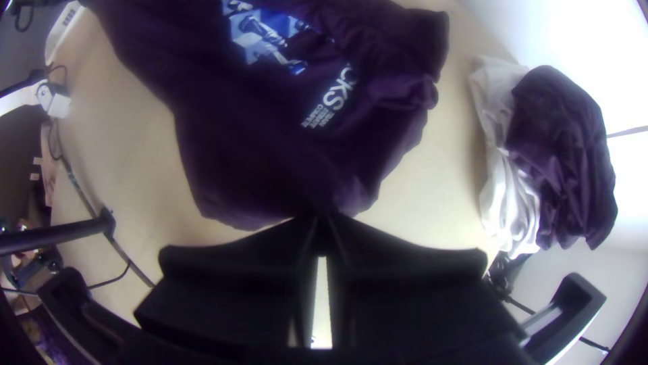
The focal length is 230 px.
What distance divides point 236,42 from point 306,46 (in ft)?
0.329

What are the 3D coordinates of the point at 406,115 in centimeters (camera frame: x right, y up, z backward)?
(10.1, 4.9, -27.2)

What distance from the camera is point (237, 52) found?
0.275 metres

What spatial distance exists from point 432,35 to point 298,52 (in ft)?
0.572

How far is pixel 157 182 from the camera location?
28.1 centimetres

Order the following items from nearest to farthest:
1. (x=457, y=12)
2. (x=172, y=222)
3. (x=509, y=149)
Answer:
(x=509, y=149) → (x=172, y=222) → (x=457, y=12)

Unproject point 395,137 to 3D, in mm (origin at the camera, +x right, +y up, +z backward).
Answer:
(84, 20, -263)

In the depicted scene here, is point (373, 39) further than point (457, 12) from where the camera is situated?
No

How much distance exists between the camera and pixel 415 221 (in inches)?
11.82

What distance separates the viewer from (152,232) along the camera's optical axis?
273 millimetres

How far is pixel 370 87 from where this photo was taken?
0.878 feet

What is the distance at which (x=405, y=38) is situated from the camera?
0.829 feet

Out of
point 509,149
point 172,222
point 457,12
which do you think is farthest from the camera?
point 457,12

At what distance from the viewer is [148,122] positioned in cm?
28.6

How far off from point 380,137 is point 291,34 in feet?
0.604

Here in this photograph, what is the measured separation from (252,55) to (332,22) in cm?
11.5

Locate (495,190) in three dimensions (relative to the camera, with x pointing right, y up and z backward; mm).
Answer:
(246, -51, -265)

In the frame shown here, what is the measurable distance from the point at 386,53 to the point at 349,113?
0.090 m

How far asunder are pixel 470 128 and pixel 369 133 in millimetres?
189

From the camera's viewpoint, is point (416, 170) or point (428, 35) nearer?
point (428, 35)

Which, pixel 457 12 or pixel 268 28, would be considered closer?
pixel 268 28

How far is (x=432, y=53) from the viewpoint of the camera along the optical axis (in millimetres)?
239

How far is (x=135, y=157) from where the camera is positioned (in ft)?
0.919
